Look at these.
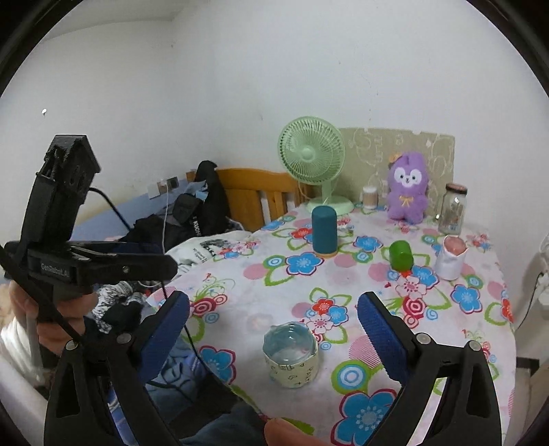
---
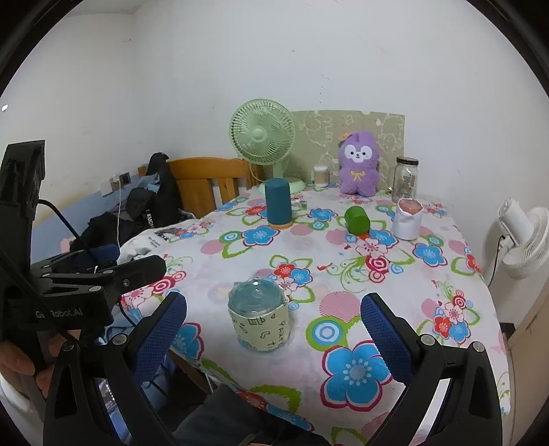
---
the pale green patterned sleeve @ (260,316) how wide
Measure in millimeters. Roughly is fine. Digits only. 61
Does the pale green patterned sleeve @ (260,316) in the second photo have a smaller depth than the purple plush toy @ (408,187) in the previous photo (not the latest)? Yes.
